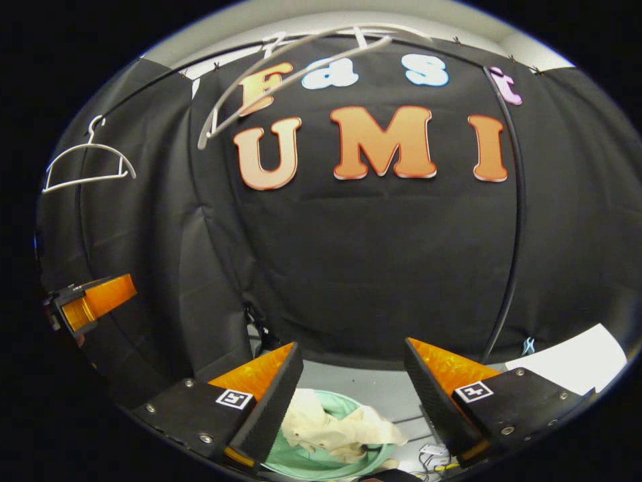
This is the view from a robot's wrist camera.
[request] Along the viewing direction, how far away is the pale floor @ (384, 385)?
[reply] ~34.9 in
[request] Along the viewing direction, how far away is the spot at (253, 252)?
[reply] ~39.7 in
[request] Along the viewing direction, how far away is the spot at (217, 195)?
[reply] ~35.8 in
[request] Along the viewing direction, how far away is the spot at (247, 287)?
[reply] ~42.3 in
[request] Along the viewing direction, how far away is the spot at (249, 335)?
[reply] ~46.7 in
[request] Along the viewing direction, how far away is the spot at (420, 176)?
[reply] ~26.7 in
